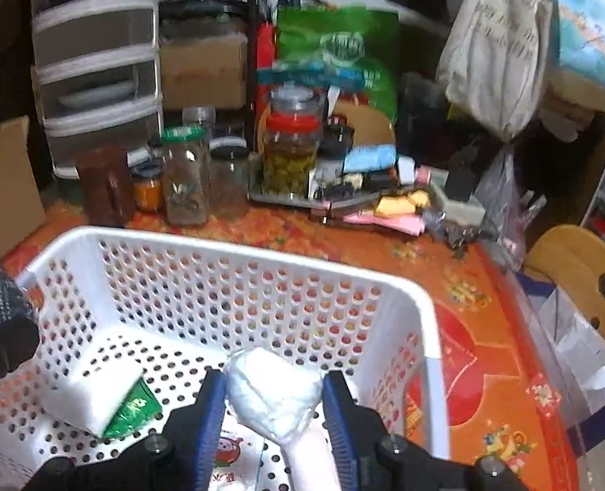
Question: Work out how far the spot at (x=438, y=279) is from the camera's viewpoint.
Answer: 46.4 cm

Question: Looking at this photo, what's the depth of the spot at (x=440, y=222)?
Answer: 56.9 cm

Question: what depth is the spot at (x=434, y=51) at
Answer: 106.9 cm

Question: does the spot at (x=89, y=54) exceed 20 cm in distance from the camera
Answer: Yes

